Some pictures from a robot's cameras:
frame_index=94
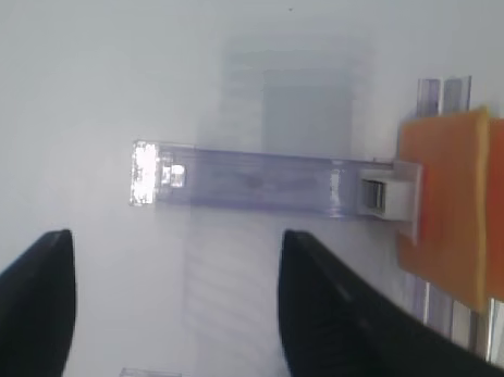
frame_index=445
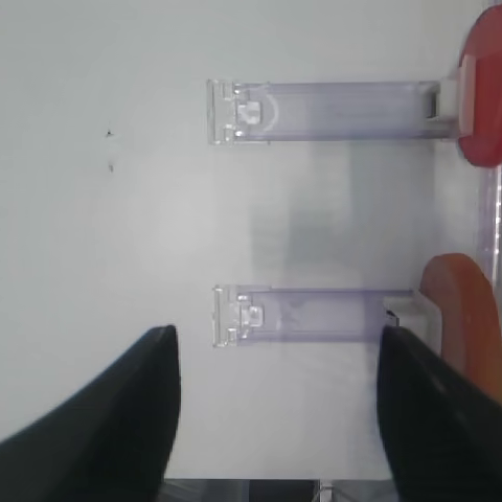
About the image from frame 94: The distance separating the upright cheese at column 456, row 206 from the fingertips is 16.8 centimeters.
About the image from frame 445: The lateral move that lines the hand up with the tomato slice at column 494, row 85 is 10.6 centimeters right.
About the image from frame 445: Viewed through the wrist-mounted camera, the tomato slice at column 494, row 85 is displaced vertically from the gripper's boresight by 4.3 centimeters up.
